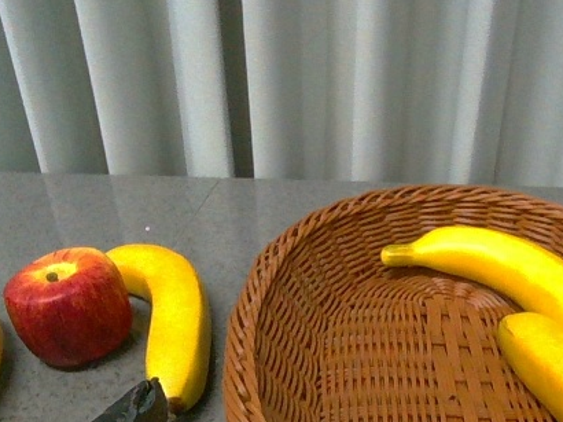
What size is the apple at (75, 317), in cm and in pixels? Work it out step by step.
Physical size ≈ 7.2 cm
Endpoints: (45, 256), (97, 360)
Size in pixels = √((97 − 45)² + (360 − 256)²) = 116 px
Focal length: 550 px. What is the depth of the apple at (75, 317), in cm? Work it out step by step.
Distance = focal length × physical size / size in pixels = 550 × 7.2 / 116 = 34.1 cm
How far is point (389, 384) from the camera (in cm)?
31.5
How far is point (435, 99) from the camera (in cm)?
61.6
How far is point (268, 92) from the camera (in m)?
0.593
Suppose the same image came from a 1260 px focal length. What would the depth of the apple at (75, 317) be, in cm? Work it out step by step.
Distance = focal length × physical size / size in pixels = 1260 × 7.2 / 116 = 78.2 cm
